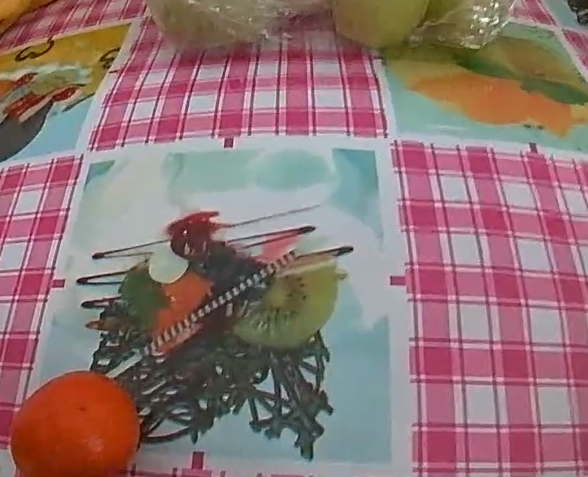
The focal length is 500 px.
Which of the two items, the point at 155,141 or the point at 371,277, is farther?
the point at 155,141

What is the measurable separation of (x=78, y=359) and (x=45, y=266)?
0.140 ft

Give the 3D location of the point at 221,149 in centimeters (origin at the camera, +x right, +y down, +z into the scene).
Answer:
(-2.7, -3.6, 19.3)

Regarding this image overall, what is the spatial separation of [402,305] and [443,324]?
1.4 centimetres

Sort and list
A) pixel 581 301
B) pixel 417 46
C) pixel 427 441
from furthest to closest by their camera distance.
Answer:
pixel 417 46 → pixel 581 301 → pixel 427 441

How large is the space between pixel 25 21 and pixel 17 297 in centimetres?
24.1

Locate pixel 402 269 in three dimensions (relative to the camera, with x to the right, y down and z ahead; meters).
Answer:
(0.035, 0.009, 0.161)

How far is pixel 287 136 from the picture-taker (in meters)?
0.195

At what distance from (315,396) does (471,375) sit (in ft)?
0.159

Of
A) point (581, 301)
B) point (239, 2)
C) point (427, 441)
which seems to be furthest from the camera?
point (239, 2)

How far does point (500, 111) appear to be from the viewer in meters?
0.203

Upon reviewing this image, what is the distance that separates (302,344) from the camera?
0.486 feet

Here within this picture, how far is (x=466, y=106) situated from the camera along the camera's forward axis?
0.204m

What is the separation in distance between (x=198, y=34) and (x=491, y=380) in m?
0.187

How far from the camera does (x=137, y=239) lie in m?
0.173

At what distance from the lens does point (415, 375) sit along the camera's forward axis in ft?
0.465

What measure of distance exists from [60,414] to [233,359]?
56 mm

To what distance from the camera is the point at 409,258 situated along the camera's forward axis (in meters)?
0.163

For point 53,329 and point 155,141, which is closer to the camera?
point 53,329

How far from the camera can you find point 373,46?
22.6cm

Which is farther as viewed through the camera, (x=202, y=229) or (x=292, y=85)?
(x=292, y=85)

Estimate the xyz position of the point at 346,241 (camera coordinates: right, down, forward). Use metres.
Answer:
(0.017, 0.001, 0.168)

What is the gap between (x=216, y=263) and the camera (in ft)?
0.543
